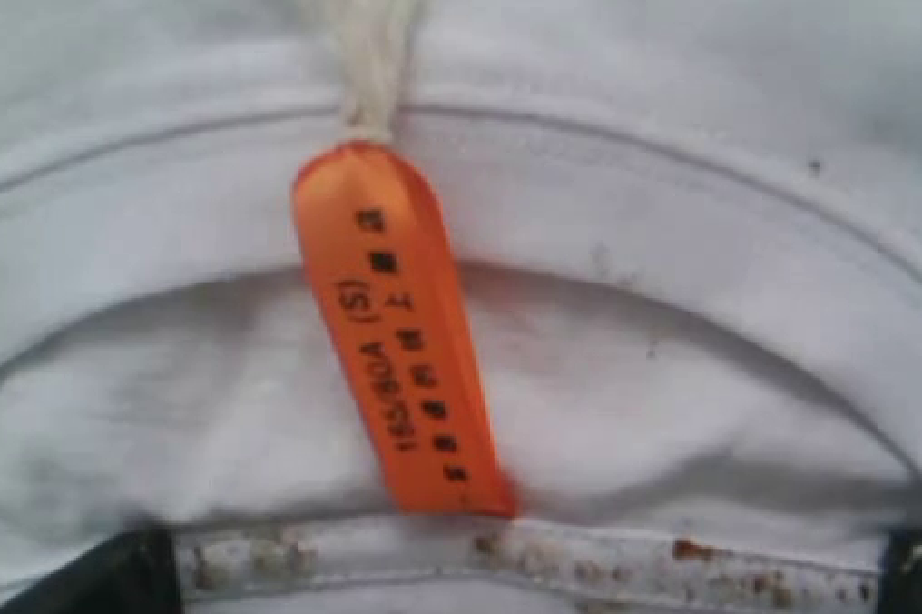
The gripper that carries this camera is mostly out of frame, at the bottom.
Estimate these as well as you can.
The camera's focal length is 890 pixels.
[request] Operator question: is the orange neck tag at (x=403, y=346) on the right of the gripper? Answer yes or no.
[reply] No.
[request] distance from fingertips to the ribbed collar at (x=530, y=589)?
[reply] Approximately 5 mm.
